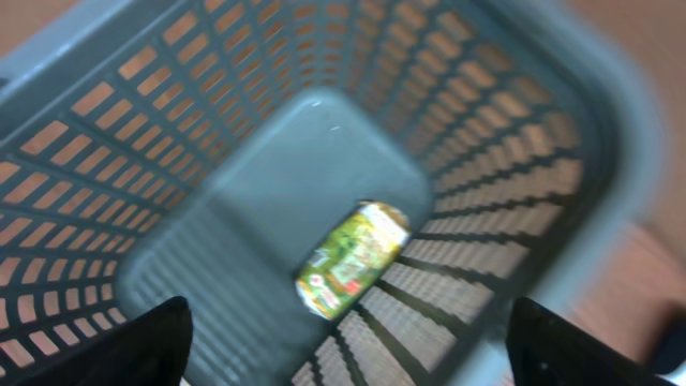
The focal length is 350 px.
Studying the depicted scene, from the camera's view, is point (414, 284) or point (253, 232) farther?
point (253, 232)

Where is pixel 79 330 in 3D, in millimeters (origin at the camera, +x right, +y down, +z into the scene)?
(-241, 125, 313)

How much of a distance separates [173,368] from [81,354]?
0.027 metres

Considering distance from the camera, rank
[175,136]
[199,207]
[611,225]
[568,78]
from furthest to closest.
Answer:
[199,207], [175,136], [568,78], [611,225]

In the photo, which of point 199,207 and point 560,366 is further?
point 199,207

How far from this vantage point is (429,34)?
272mm

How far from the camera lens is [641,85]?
199mm

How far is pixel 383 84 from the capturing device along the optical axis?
1.182 ft

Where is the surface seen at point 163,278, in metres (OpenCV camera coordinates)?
(-0.207, 0.096, 0.396)

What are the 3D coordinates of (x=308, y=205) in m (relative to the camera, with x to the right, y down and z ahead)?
(-0.043, 0.014, 0.422)

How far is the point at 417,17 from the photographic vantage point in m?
0.270

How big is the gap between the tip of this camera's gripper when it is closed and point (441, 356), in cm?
13.8

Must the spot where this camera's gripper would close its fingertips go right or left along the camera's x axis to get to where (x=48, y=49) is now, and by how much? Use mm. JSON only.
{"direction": "left", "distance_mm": 152}

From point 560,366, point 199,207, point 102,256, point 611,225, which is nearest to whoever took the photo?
point 560,366

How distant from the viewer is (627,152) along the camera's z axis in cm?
19.5

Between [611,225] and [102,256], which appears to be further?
[102,256]

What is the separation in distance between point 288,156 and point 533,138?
0.270 meters

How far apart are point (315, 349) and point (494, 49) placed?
1.122 feet

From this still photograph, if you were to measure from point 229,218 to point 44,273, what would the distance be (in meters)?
0.175

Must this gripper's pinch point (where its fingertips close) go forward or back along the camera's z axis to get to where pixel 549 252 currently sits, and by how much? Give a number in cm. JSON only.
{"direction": "forward", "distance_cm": 9.8}

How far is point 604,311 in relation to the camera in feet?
1.521

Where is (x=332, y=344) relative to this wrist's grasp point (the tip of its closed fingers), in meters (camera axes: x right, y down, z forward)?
(-0.011, 0.122, 0.263)

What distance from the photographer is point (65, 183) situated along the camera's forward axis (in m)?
0.244

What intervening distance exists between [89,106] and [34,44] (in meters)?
0.043

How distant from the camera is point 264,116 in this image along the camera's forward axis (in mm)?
397

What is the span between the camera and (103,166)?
0.262 meters

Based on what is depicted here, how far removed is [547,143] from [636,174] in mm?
60
